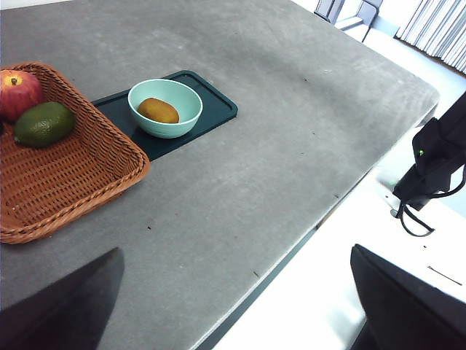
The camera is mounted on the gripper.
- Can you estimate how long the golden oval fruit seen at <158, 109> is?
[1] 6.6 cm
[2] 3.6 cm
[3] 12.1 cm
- [1] 6.6 cm
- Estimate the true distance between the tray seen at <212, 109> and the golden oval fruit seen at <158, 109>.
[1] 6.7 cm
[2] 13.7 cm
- [2] 13.7 cm
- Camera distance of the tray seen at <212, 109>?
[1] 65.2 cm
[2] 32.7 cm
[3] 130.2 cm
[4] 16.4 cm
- [1] 65.2 cm
